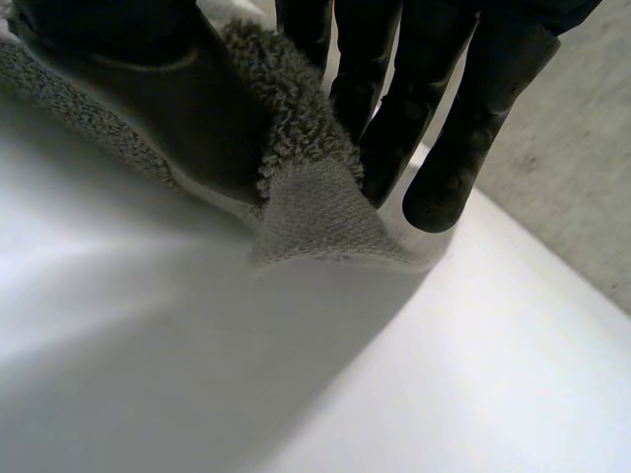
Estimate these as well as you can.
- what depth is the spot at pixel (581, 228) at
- Approx. 51.3 cm
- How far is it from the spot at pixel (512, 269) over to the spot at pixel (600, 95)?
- Approx. 26.2 cm
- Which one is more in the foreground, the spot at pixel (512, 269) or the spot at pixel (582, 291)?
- The spot at pixel (512, 269)
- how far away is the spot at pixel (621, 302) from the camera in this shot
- Approx. 50.1 cm
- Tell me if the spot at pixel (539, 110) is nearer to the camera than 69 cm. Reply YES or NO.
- YES
